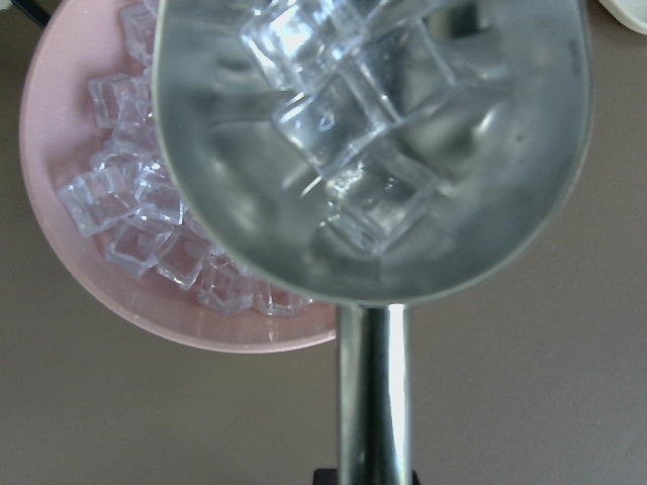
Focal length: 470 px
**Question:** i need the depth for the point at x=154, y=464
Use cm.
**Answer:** 26.8cm

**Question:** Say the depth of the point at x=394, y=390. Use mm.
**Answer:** 97mm

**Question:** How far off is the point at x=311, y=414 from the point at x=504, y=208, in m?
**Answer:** 0.191m

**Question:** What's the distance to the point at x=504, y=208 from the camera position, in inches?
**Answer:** 4.8in

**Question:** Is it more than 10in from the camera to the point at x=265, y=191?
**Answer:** No

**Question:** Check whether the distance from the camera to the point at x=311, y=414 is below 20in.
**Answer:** Yes

